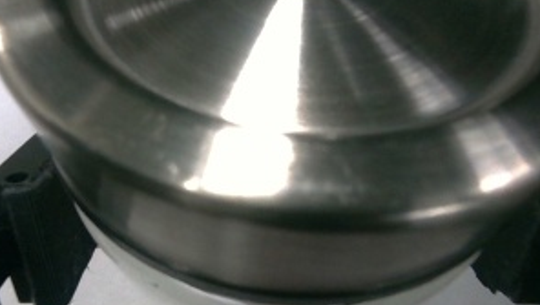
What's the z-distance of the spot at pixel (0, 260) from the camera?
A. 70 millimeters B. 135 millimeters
A

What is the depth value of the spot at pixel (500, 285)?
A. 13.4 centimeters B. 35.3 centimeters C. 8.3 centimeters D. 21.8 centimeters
C

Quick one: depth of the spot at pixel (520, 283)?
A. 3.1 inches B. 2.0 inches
A

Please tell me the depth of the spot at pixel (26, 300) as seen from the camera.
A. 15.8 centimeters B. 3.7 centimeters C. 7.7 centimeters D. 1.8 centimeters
C

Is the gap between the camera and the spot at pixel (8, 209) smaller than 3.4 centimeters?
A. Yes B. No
B

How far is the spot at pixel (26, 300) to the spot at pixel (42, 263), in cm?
1.1 centimeters

